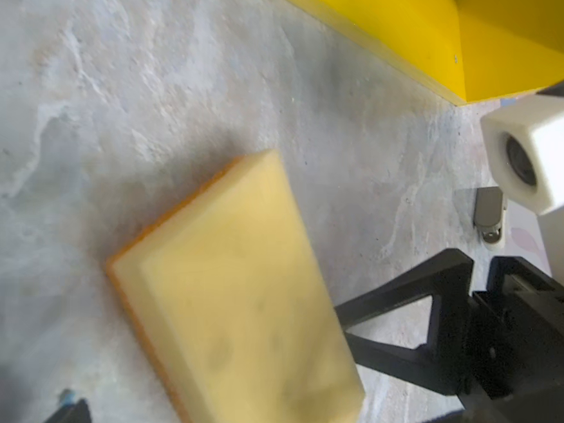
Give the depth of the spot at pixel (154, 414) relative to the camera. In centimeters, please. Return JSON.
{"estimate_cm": 13.4}

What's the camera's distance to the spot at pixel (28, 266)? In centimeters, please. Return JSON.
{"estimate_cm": 10.6}

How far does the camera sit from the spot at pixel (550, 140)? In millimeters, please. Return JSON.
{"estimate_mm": 132}

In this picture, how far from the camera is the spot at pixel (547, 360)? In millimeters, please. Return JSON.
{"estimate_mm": 162}

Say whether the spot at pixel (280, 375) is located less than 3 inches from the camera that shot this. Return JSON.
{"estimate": false}

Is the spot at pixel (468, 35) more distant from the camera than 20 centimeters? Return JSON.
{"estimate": true}

